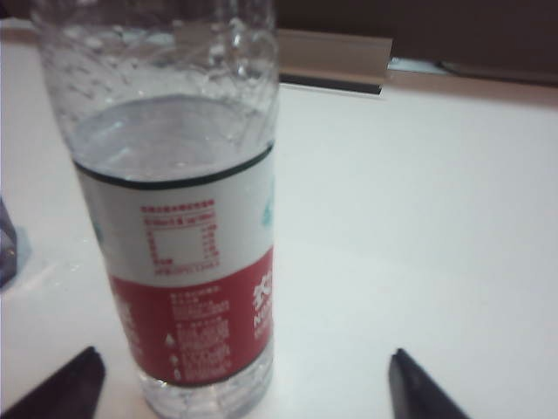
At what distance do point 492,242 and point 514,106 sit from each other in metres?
0.328

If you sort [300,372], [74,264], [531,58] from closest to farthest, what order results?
[300,372] < [74,264] < [531,58]

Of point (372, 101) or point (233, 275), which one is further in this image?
point (372, 101)

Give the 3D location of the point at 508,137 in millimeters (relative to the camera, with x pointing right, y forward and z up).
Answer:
(251, 445, 79)

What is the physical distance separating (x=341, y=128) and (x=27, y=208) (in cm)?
31.8

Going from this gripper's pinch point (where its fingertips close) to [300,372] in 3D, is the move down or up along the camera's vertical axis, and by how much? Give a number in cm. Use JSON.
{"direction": "down", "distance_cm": 4.5}

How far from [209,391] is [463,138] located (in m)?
0.393

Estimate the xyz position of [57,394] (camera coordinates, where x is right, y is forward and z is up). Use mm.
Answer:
(-45, 79, -37)

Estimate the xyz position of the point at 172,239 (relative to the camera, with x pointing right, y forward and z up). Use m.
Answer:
(-0.031, 0.111, -0.009)

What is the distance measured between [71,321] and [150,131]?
0.566ft

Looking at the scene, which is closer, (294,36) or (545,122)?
(545,122)

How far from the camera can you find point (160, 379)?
0.153 metres

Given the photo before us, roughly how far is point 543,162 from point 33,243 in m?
0.454

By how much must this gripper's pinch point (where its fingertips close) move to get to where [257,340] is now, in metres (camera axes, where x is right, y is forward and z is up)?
(-0.002, 0.062, -0.015)

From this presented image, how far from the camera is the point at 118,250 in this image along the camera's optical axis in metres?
0.117

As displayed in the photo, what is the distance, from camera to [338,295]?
0.243 metres

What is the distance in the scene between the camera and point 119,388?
0.192 m

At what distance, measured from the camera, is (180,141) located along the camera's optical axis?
0.328ft

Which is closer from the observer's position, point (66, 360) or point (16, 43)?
point (66, 360)

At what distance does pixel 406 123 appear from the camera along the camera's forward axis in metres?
0.473

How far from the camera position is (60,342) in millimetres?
212

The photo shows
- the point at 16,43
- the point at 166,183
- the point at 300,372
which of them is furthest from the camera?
the point at 16,43

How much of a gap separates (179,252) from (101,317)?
0.143 m

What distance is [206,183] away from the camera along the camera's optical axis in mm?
105

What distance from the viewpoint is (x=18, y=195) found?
0.329 meters

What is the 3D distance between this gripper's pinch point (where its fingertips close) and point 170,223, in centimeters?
4.2

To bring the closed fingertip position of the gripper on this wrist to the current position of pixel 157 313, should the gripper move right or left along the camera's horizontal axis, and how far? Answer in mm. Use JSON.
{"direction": "left", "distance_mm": 32}
